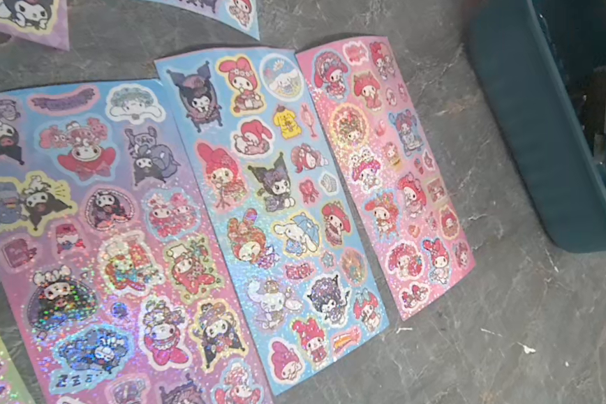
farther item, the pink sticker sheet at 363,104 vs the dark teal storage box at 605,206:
The dark teal storage box.
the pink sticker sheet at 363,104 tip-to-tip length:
17.1 cm.
